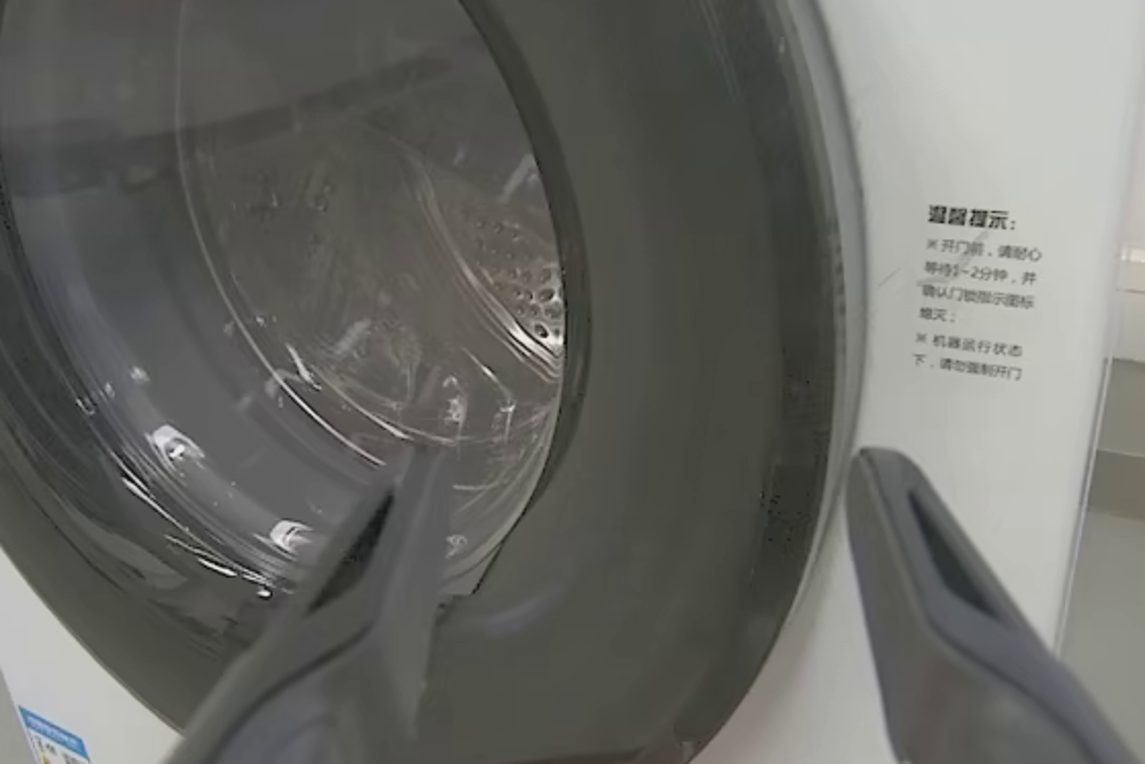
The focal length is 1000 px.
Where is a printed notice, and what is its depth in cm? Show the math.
Pixel: (986, 267)
Opposite edges: (970, 377), (988, 210)
Span in the image = sqrt((988 - 970)^2 + (377 - 210)^2) = 168 px
Physical span ≈ 4.6 cm
Distance = focal length * physical span / span in the image = 1000 * 4.6 / 168 = 27.4 cm
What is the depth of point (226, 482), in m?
0.491
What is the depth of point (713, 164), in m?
0.248
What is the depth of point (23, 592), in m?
0.586
